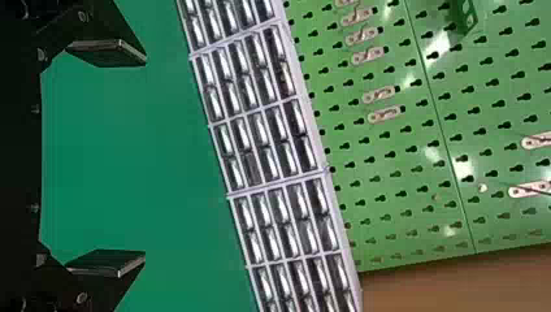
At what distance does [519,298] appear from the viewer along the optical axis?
1.724 ft

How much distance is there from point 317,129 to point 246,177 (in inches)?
9.09

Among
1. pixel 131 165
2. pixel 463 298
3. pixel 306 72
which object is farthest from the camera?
pixel 306 72

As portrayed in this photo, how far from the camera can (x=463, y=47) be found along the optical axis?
631mm

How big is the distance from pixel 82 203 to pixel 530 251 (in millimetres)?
894

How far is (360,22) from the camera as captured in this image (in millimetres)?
685

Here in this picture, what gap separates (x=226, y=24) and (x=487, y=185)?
2.270ft

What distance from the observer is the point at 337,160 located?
0.721 m

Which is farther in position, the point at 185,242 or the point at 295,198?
the point at 295,198

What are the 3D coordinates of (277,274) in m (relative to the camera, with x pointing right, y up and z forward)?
(0.001, -0.257, 0.617)

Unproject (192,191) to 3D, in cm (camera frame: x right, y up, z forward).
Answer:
(-15.9, -6.3, 53.4)

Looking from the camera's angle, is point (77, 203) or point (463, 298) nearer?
point (77, 203)

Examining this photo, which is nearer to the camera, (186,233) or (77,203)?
(77,203)

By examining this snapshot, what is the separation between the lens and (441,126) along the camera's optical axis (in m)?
0.653

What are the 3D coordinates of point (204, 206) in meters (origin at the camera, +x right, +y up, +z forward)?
(-0.143, -0.094, 0.556)

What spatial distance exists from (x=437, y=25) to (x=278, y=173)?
0.503 metres

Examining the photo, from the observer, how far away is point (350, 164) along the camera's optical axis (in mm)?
727

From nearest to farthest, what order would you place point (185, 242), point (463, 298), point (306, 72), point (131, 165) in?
point (131, 165), point (185, 242), point (463, 298), point (306, 72)

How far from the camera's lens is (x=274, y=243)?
0.612 metres

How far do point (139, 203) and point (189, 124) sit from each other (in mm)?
213

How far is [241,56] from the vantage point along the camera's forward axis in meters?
0.605

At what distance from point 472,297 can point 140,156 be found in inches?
26.97

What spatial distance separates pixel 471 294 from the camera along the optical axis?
1.866 feet
